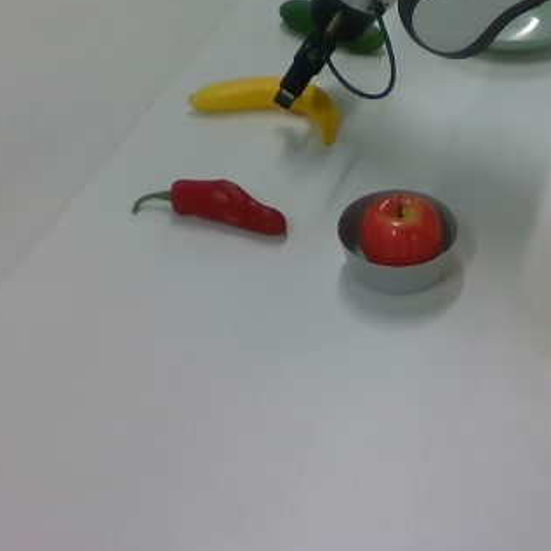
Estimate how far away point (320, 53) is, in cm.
118.0
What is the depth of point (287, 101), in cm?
122.6
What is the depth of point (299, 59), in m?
1.163
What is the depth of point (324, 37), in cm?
117.1
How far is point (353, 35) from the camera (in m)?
1.167
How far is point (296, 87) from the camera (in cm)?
119.2
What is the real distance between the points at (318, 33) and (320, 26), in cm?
0.9
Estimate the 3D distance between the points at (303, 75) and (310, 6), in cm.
7.8
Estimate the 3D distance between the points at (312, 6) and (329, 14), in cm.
3.0
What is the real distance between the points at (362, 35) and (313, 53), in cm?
5.9
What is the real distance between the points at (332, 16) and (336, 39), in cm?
2.9
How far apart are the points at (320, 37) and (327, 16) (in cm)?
2.9
